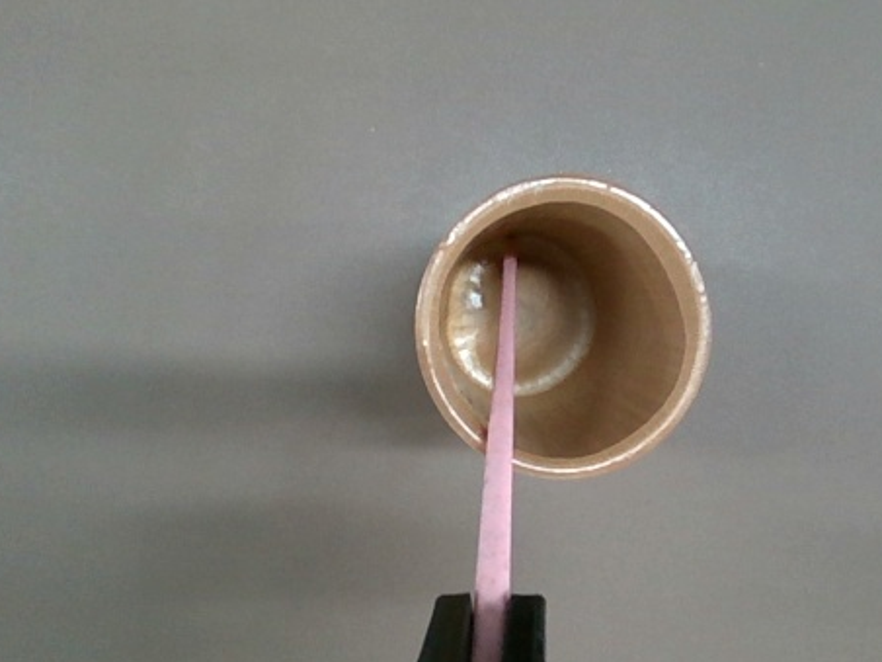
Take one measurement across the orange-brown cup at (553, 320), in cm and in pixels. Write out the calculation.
Physical size ≈ 7.9 cm
Endpoints: (432, 260), (696, 392)
Size in pixels = √((696 - 432)² + (392 - 260)²) = 295 px
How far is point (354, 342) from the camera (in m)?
0.318
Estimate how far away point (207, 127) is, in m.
0.304
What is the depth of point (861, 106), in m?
0.334
